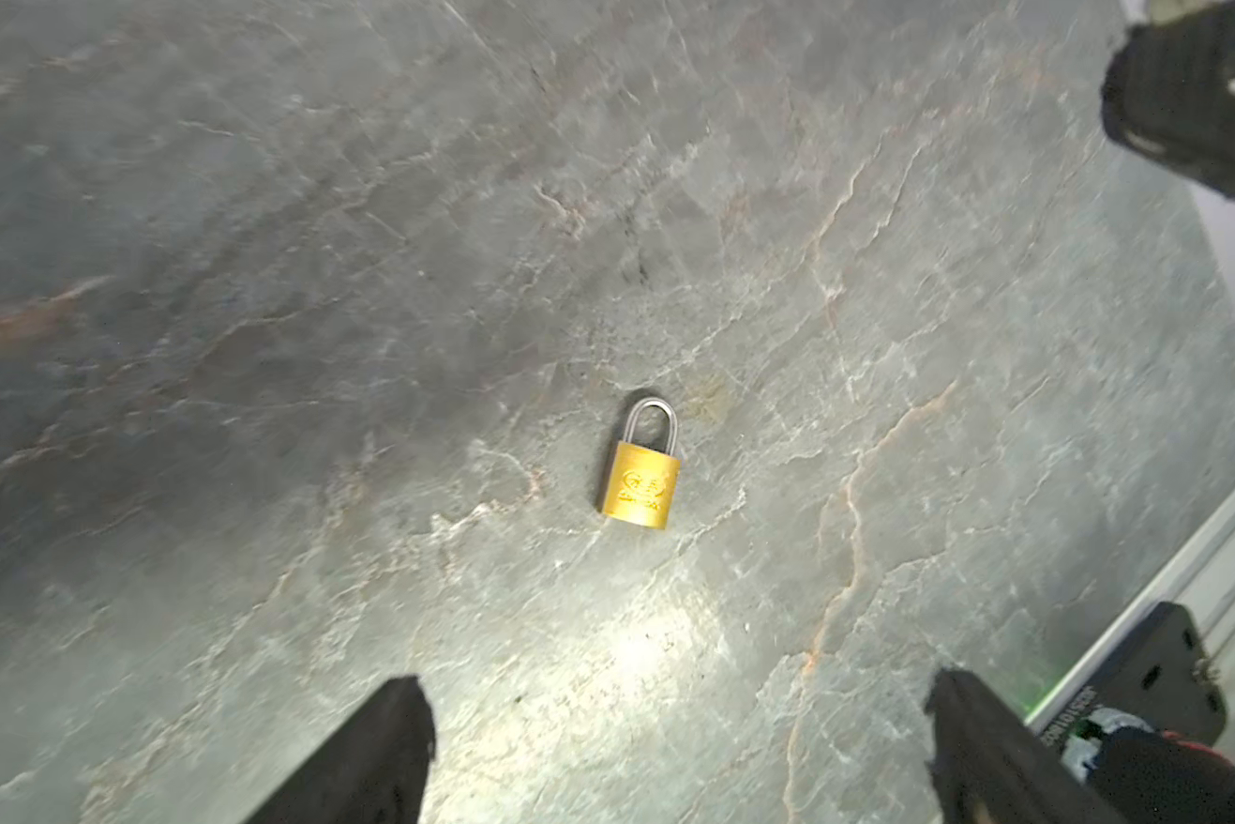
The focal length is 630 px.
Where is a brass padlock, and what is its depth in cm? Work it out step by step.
Location: (641, 483)
Opposite edges: (631, 522), (662, 399)
Apparent size = √((662 - 631)² + (522 - 399)²) = 127 px
True size ≈ 4.4 cm
Depth = focal length · true size / apparent size = 630 · 4.4 / 127 = 21.8 cm
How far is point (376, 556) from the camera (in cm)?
19.6
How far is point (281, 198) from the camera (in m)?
0.20
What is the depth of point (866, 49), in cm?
29.5
